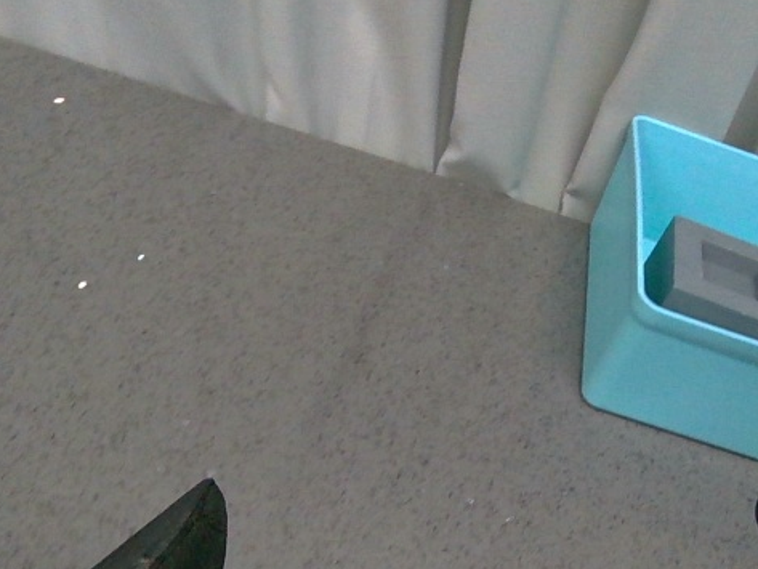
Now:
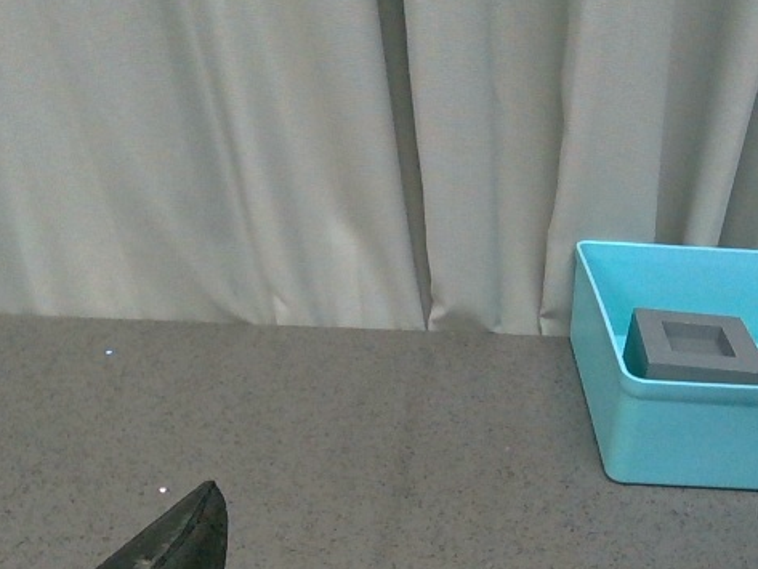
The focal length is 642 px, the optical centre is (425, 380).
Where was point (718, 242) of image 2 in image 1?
out of view
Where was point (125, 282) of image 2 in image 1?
[92, 17]
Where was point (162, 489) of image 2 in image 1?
[82, 284]
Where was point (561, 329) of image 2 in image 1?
[584, 213]
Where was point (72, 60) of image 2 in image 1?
out of view
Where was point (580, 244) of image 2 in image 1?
[638, 119]
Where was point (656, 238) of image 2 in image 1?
[727, 136]
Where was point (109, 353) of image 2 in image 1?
[58, 102]
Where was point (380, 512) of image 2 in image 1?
[322, 372]
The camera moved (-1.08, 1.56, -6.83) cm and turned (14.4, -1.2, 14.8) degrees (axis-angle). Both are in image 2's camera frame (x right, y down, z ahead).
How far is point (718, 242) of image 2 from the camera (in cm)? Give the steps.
Match in image 1: out of view, so can't triangulate
Estimated depth ≈ 64.7 cm
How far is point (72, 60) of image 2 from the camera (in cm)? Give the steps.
Match in image 1: out of view, so can't triangulate
Estimated depth ≈ 53.8 cm
